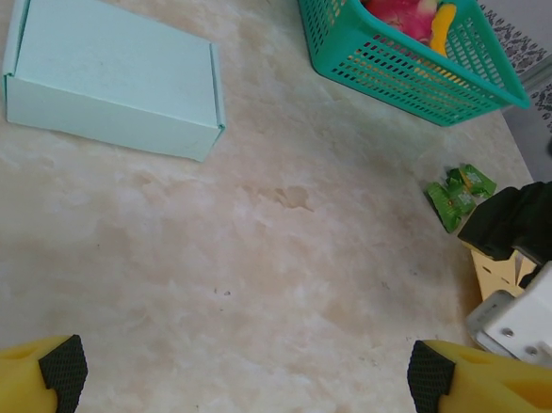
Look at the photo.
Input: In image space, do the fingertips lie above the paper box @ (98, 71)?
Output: no
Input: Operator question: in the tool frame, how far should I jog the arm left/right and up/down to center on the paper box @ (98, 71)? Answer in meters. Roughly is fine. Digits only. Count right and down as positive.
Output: (-0.11, -0.05)
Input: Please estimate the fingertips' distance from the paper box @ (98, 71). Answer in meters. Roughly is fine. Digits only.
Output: 0.24
